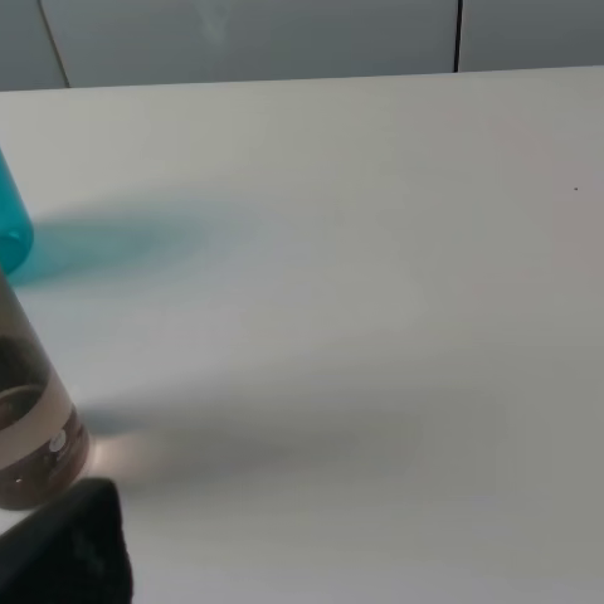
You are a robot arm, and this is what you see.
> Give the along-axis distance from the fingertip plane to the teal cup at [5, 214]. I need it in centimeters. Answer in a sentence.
The fingertips would draw even with the teal cup at [5, 214] after a forward move of 37.7 cm.
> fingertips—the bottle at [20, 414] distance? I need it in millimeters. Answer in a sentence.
The gap between the jaw tips and the bottle at [20, 414] is about 279 mm.
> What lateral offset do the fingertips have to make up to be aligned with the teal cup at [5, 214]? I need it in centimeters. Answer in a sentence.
Laterally, the teal cup at [5, 214] lies away from the gripper tips by 23.5 cm to the left.
